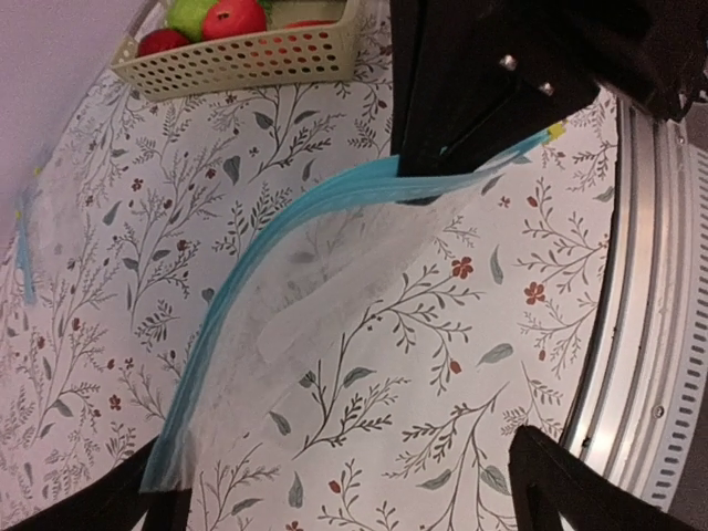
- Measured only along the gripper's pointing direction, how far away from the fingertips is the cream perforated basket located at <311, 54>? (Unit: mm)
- Approximately 311 millimeters.
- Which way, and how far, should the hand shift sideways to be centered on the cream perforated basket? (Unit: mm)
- Around 39 millimeters left.
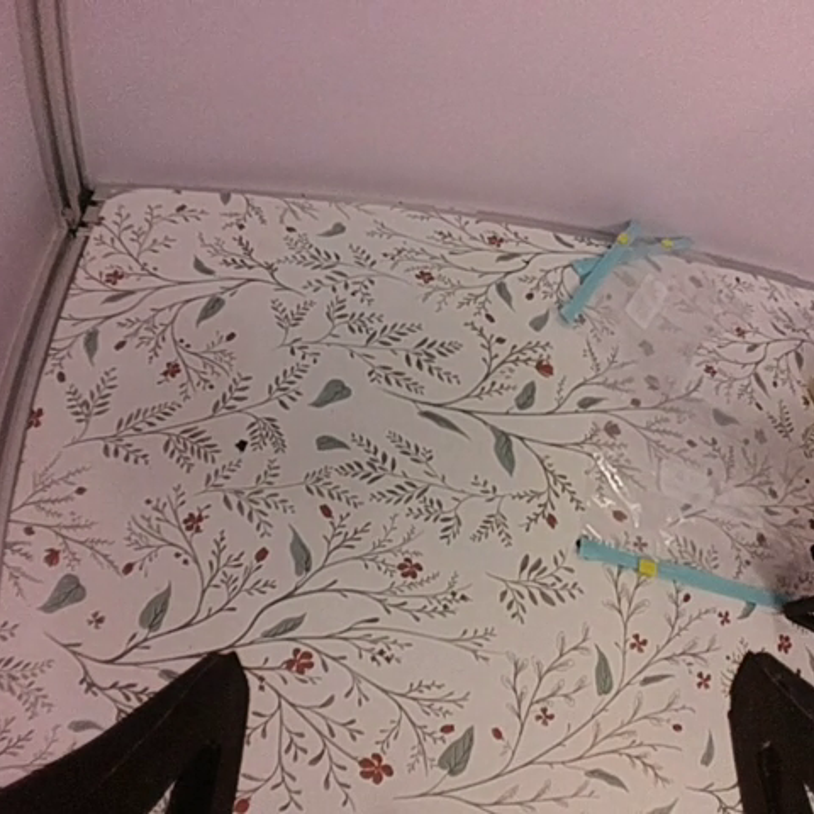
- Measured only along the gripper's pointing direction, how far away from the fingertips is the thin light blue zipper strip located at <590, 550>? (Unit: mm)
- Approximately 250 millimeters.
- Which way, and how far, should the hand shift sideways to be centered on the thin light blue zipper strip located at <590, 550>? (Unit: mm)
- Around 73 millimeters right.
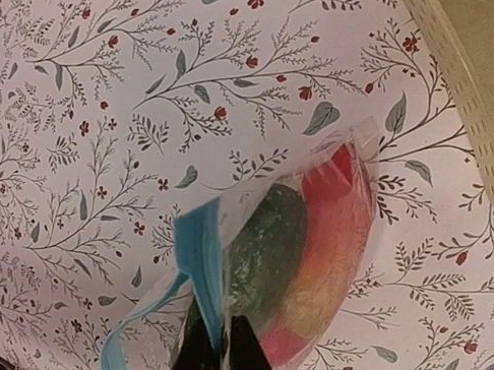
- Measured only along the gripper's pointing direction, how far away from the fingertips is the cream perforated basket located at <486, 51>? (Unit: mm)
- Approximately 155 millimeters.
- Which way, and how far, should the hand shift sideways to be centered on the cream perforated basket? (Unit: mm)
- Around 210 millimeters right.
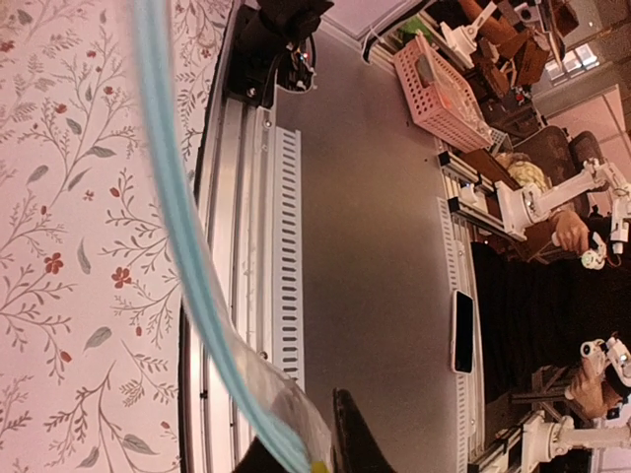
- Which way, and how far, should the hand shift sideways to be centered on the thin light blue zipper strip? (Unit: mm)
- Around 6 millimeters left.
